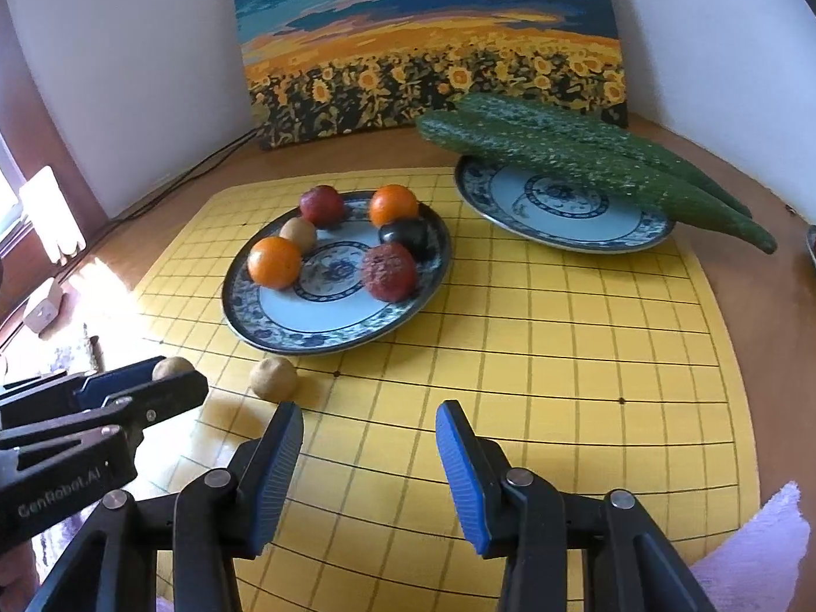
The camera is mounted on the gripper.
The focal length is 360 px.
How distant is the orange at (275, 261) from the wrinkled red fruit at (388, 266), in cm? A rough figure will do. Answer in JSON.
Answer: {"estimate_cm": 7}
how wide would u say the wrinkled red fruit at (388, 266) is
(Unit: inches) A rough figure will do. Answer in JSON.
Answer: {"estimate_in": 1}
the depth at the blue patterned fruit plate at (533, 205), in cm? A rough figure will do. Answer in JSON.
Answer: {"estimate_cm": 23}
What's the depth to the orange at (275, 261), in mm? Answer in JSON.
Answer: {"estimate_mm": 207}
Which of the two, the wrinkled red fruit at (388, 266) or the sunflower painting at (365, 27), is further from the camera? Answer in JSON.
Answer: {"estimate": "sunflower painting"}
